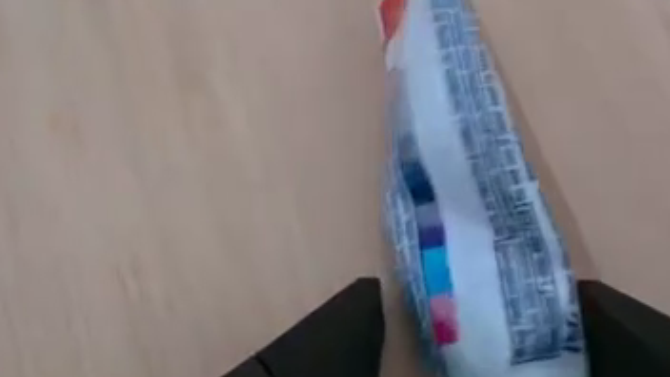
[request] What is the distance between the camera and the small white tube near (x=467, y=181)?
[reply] roughly 8.7 cm
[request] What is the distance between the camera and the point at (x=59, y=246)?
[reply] roughly 11.6 cm
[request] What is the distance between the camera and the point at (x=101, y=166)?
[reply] roughly 12.0 cm
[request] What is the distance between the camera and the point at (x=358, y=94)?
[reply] roughly 12.4 cm
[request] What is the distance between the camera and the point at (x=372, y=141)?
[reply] roughly 12.1 cm
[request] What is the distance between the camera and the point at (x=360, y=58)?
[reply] roughly 12.7 cm
